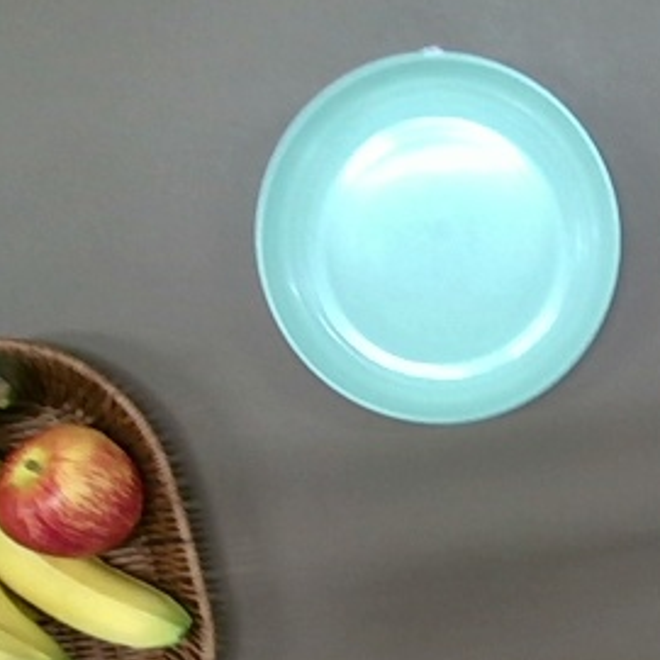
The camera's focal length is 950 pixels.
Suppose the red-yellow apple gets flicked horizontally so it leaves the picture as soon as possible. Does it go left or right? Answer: Left.
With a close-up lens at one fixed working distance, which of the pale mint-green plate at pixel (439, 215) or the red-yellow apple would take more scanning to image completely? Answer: The pale mint-green plate.
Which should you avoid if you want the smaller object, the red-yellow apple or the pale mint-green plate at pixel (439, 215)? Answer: The pale mint-green plate.
